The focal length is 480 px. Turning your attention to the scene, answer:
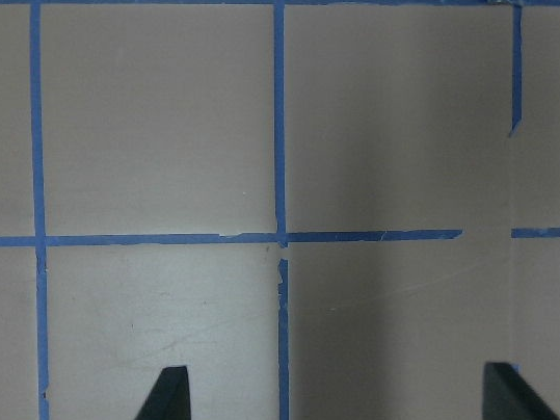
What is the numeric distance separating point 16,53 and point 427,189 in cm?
43.2

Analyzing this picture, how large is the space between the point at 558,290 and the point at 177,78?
447mm

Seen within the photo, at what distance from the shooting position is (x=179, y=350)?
0.493 meters

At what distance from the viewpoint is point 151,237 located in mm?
489

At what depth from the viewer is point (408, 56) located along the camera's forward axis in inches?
18.97

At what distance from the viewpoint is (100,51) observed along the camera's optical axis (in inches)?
18.90

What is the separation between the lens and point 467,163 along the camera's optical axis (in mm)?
487

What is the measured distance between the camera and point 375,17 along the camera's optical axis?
1.575 feet

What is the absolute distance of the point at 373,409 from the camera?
496 millimetres

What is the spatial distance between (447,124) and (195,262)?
29.1 cm

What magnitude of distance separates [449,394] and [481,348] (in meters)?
0.058

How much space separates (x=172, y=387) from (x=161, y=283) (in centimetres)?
36.9

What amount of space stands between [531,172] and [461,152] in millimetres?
76

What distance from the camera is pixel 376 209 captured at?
48.8cm

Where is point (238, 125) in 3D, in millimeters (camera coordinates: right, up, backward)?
(-42, 85, -484)

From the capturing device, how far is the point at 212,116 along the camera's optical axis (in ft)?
1.586

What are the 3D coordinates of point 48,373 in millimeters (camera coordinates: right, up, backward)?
(-232, -164, -494)

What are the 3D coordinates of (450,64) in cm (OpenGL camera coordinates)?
(17.3, 14.8, -48.2)
